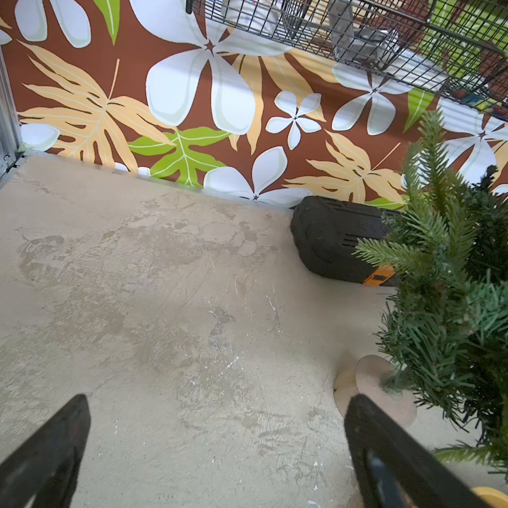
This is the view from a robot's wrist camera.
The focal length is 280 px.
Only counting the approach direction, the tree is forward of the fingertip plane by 2.3 in.
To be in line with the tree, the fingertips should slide 6.2 in right.
